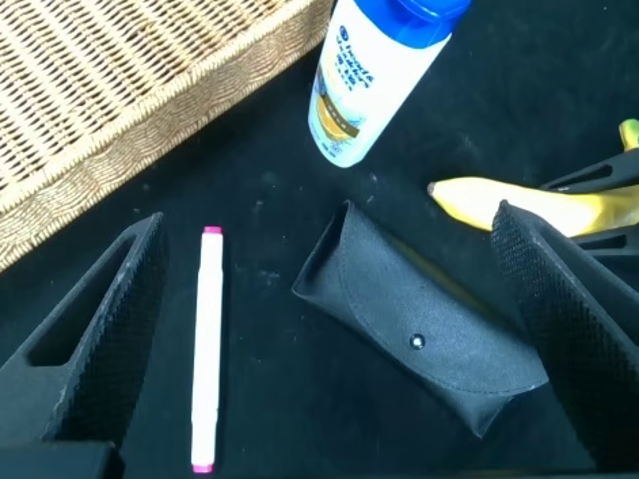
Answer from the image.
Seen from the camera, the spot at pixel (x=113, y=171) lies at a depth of 0.270 m.
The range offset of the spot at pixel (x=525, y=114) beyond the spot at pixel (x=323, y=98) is 0.090 m.
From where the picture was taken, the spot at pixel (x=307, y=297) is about 0.292 m away.
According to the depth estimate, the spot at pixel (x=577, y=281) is 0.092 m from the camera.
